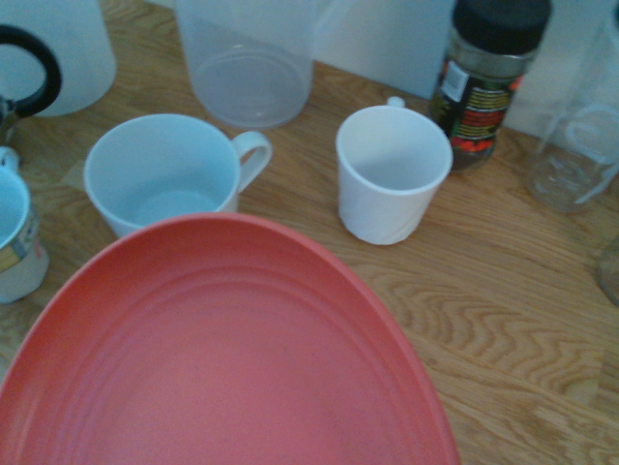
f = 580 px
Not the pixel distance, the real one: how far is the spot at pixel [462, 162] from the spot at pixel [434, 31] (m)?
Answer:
0.118 metres
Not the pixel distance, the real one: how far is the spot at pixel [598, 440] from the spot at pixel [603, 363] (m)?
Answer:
0.058 metres
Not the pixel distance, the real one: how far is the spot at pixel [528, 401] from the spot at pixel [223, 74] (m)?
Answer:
0.348 metres
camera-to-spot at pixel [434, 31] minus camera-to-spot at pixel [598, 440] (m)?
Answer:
0.110 metres
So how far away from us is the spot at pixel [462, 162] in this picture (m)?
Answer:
0.510 metres
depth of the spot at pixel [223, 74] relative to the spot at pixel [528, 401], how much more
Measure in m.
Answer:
0.076 metres
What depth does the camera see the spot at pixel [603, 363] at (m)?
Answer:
0.438 metres
